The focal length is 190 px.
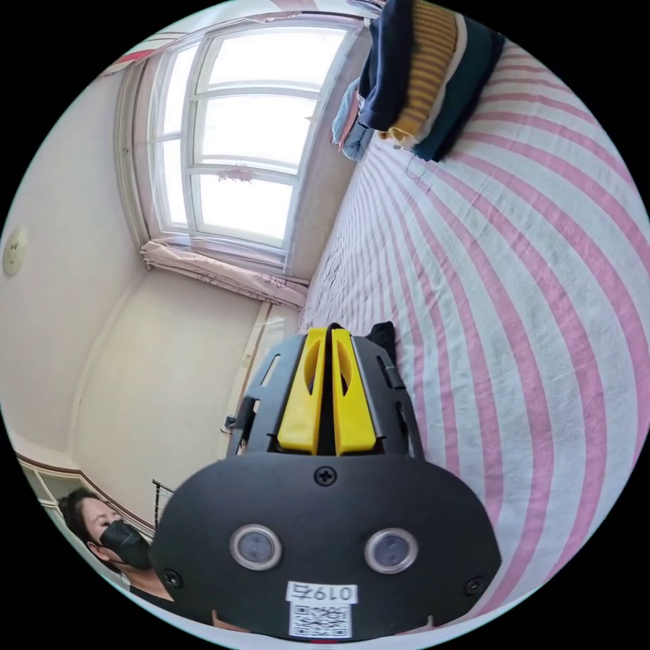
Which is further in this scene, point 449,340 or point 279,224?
point 279,224

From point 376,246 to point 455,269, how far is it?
0.326 metres

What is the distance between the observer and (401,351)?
249 mm

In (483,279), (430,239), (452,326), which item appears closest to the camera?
(483,279)

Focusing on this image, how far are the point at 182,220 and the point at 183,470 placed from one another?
3363 mm

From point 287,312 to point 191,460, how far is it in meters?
2.242

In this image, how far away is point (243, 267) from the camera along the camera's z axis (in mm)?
2395

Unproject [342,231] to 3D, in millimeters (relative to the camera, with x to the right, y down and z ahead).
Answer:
(94, -566, 1023)

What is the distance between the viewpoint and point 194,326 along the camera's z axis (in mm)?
2180

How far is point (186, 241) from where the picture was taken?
2177mm

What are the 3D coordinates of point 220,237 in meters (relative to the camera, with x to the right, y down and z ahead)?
(-1.511, -1.301, 2.266)

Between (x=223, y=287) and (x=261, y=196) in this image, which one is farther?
(x=223, y=287)

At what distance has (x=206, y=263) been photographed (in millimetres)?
2163

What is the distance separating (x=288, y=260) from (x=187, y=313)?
158.8cm

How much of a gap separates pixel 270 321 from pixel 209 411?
1379mm

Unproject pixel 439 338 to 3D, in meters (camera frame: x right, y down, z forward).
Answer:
(0.118, 0.009, 0.179)

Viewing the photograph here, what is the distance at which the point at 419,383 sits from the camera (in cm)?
19.2

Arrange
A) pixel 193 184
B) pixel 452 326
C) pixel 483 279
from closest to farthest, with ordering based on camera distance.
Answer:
pixel 483 279
pixel 452 326
pixel 193 184

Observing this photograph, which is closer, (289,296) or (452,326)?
(452,326)

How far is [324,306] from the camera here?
106.4 centimetres

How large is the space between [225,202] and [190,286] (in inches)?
52.29

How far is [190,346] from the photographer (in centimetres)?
204.9

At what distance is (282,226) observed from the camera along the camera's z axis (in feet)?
7.194
